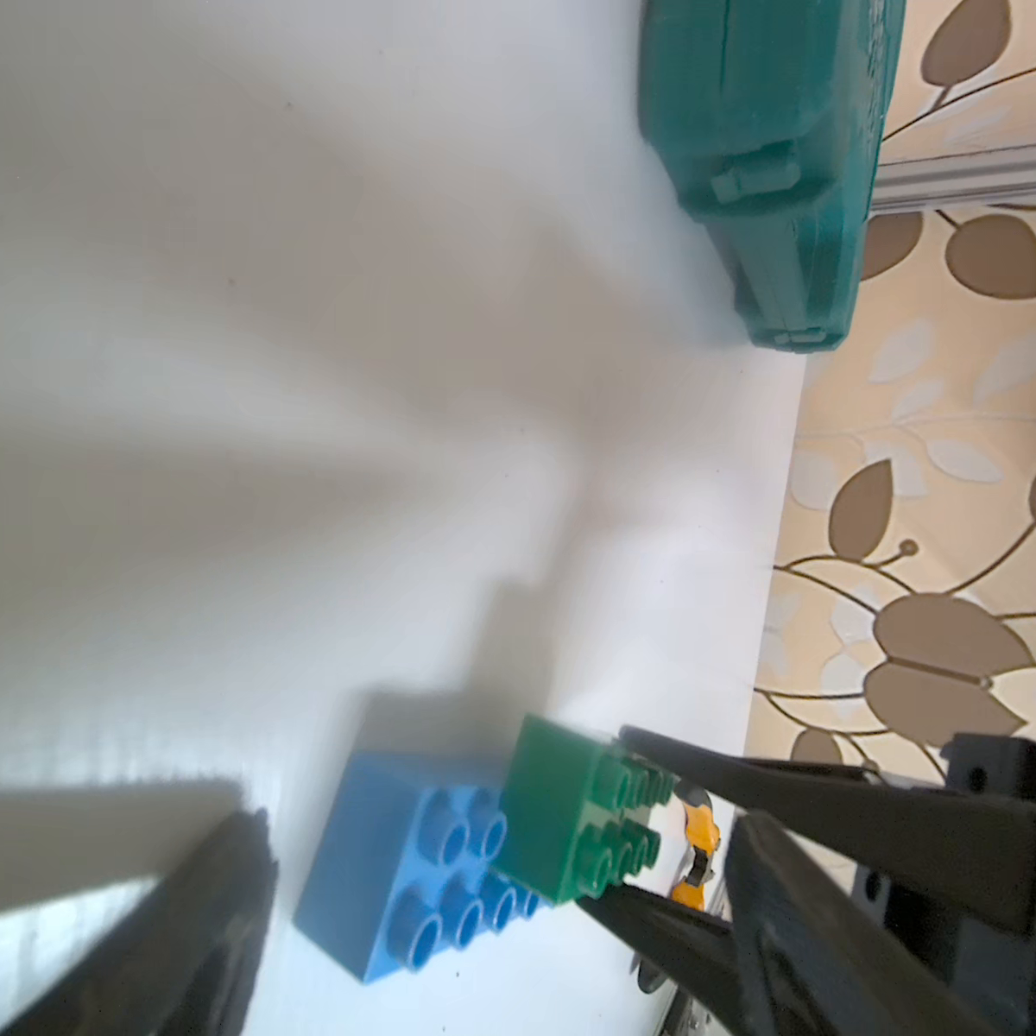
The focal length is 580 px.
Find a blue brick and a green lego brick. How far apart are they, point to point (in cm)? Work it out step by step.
Blue brick: at (401, 897), depth ≈ 10.4 cm
Green lego brick: at (579, 792), depth ≈ 12.8 cm
Offset in the image plane ≈ 3.6 cm
Depth offset = 12.8 - 10.4 = 2.4 cm
Straight-line distance = √(offset in the image plane² + depth offset²) = √(3.6² + 2.4²) = 4.3 cm
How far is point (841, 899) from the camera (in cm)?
7.3
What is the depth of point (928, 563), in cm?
61.1
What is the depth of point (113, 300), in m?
0.07
